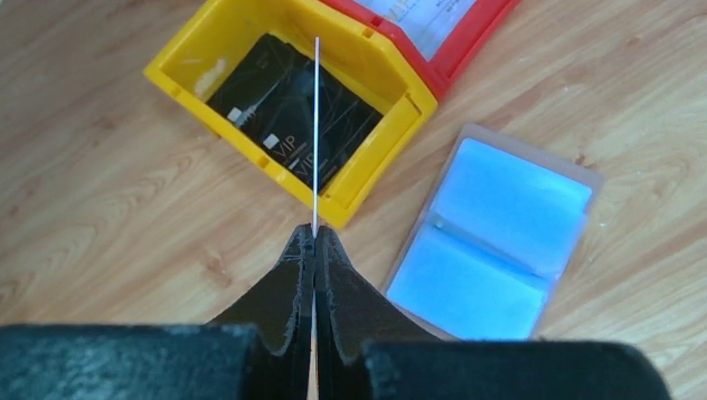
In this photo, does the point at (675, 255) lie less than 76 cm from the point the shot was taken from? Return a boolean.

true

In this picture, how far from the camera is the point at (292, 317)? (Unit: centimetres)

8.1

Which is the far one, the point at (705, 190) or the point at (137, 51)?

point at (137, 51)

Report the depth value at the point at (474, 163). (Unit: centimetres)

36.1

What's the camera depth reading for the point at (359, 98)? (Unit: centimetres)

38.9

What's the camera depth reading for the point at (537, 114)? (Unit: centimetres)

37.4

